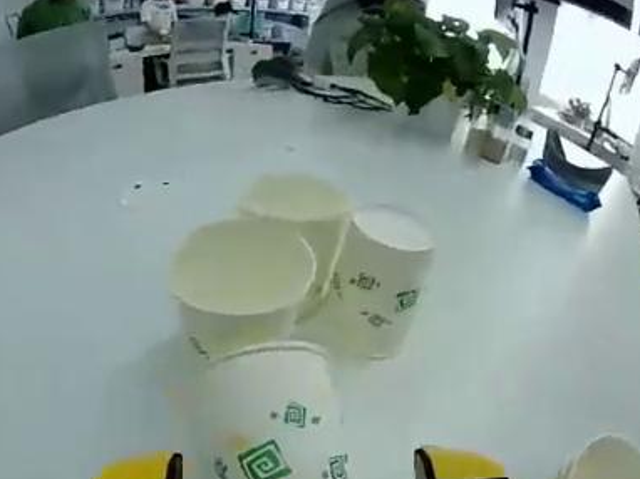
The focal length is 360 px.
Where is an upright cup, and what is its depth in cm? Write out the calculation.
Location: (242, 283)
Edges: (178, 300), (315, 261)
Span in the image = sqrt((315 - 178)^2 + (300 - 261)^2) = 142 px
Actual span ≈ 6.5 cm
Depth = focal length * actual span / span in the image = 360 * 6.5 / 142 = 16.5 cm
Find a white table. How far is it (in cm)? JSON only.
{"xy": [5, 324], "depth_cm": 21.0}
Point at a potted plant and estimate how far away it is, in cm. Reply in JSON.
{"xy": [433, 56], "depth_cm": 49.3}
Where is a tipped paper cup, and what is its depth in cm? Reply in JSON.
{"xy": [277, 449], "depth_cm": 11.9}
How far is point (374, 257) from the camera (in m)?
0.190
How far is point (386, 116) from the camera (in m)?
0.753
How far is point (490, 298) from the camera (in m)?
0.292
